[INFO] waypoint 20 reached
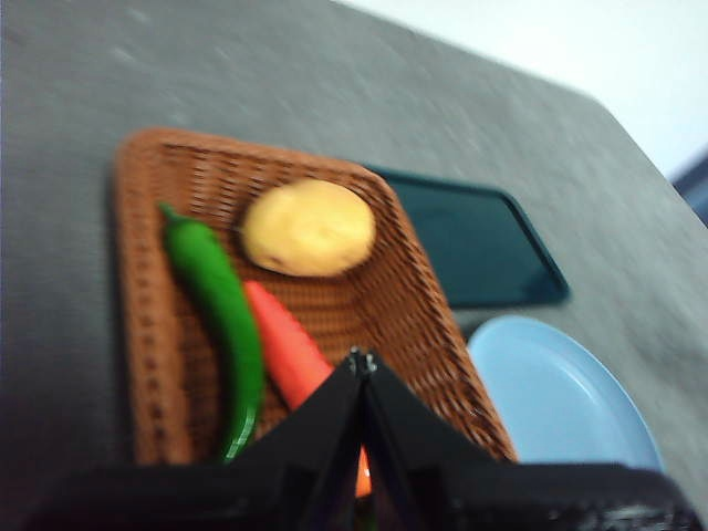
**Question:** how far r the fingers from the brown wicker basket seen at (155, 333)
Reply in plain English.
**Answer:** Straight-line range from the fingertips to the brown wicker basket seen at (155, 333): 5.5 inches.

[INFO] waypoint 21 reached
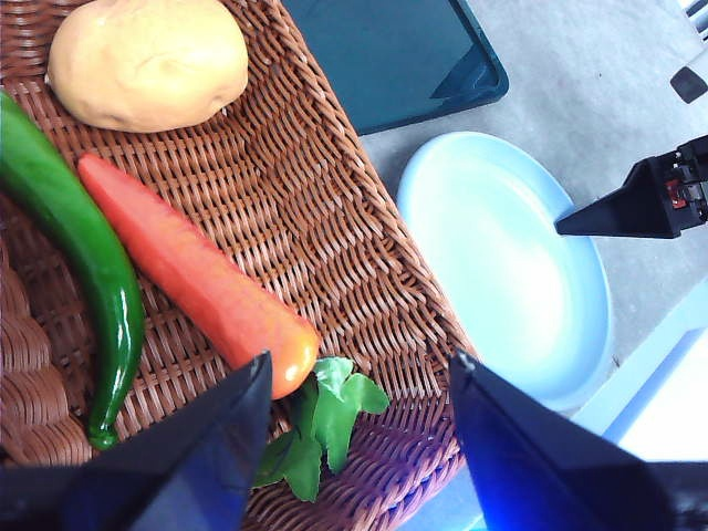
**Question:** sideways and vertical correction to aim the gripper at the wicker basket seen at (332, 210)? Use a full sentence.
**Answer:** The horizontal and vertical correction to target the wicker basket seen at (332, 210) is 0.7 inches to the left and 0.1 inches up.

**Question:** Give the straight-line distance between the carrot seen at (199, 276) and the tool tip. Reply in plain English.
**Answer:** Straight-line range from the fingertips to the carrot seen at (199, 276): 5.0 inches.

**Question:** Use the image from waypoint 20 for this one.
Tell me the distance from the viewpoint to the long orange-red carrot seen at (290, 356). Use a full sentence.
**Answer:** Seen from the camera, the long orange-red carrot seen at (290, 356) lies at a depth of 11.1 inches.

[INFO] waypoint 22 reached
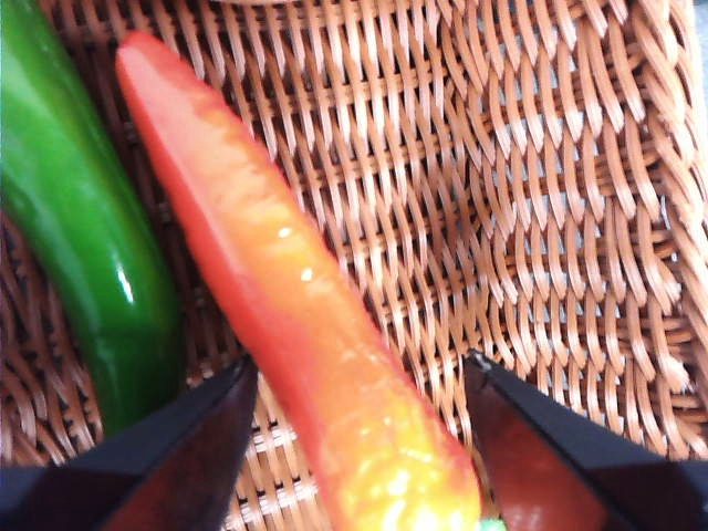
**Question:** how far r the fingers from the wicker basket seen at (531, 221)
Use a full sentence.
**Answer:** Distance from the claw tips to the wicker basket seen at (531, 221) is estimated at 2.7 inches.

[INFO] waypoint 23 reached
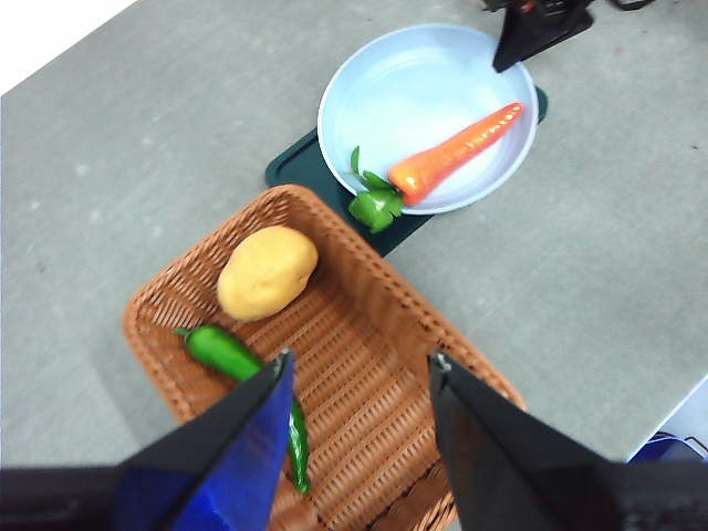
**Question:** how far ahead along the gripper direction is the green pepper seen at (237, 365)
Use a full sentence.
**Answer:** Counting only the direction the gripper points, the green pepper seen at (237, 365) is ahead of the jaw tips by 9.7 inches.

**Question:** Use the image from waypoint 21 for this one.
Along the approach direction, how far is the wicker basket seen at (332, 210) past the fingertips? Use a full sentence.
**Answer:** The forward offset of the wicker basket seen at (332, 210) from the gripper's fingertips along the tool axis is 6.4 inches.

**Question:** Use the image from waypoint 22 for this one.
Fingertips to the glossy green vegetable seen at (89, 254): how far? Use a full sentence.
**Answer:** From the end effector fingertips to the glossy green vegetable seen at (89, 254) it is 2.7 inches.

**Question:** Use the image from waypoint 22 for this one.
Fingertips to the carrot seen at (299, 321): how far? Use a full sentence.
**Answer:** The distance from the fingertips to the carrot seen at (299, 321) is 0.9 inches.

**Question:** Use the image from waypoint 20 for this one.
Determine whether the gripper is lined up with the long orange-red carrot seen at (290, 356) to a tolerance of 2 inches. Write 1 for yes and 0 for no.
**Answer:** 0

